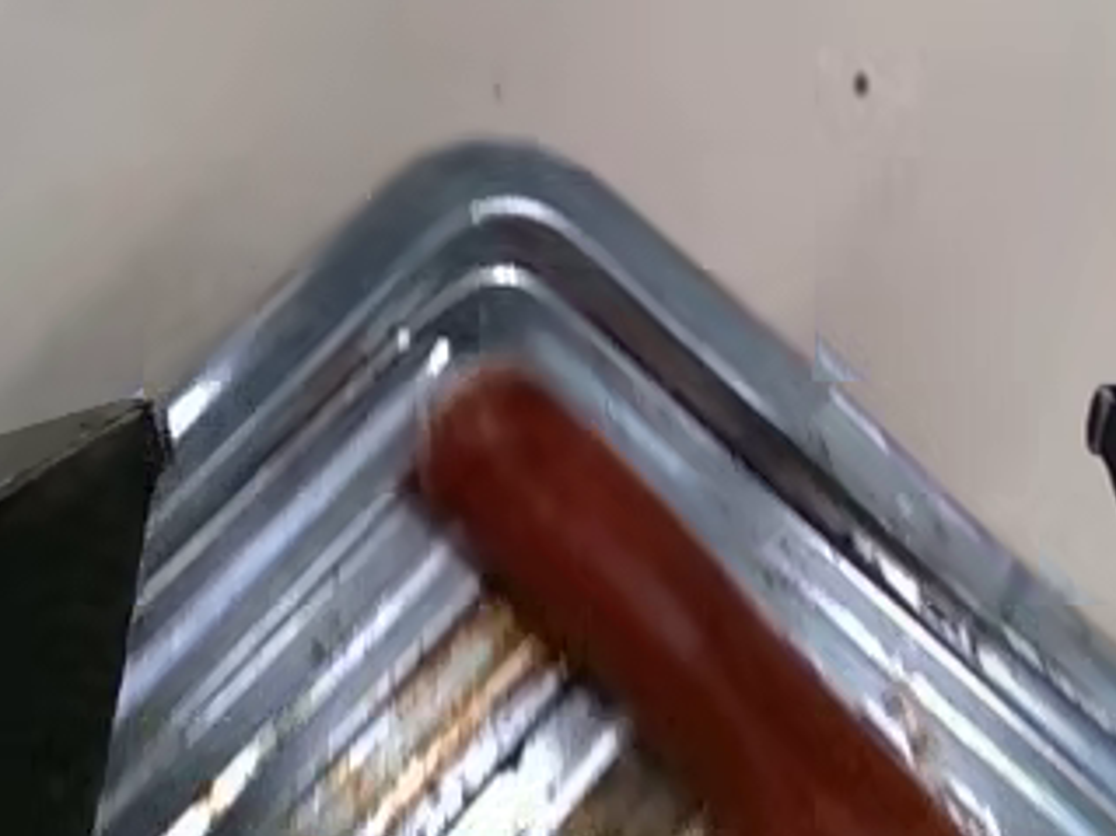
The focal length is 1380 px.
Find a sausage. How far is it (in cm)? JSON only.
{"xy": [596, 561], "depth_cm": 14.7}
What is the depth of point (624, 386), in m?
0.168
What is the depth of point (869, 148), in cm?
20.5
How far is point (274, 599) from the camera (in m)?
0.151
